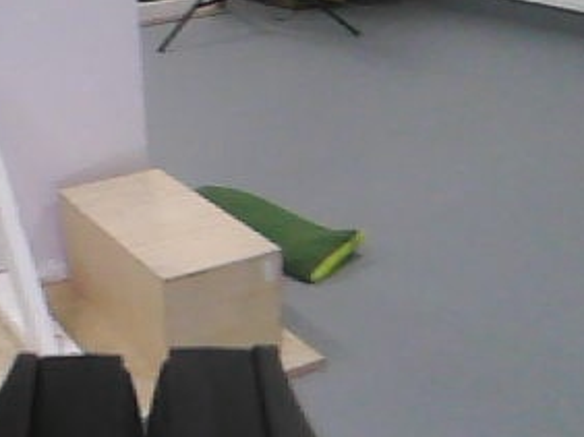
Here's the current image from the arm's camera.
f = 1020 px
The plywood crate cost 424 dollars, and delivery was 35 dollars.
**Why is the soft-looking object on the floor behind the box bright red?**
It isn't red; it is dark green with a yellow-green end.

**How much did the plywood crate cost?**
The plywood crate cost 424 dollars.

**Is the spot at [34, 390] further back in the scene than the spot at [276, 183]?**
No.

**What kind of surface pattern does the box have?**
Pale wood grain

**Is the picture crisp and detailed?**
No, the picture is rather soft and grainy, with little fine detail.

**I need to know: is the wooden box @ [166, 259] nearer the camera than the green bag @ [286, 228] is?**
Yes.

